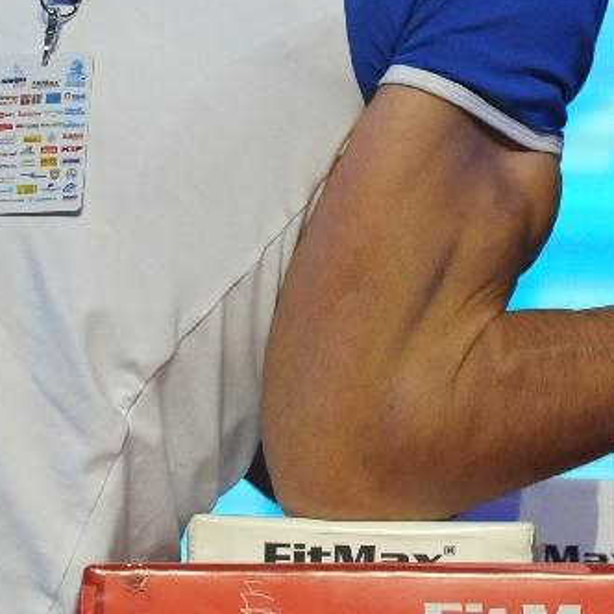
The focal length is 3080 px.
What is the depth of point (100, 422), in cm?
157.5
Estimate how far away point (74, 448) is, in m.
1.571
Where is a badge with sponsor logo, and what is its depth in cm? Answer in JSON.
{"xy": [39, 134], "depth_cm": 160.0}
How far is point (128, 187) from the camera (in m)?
1.590
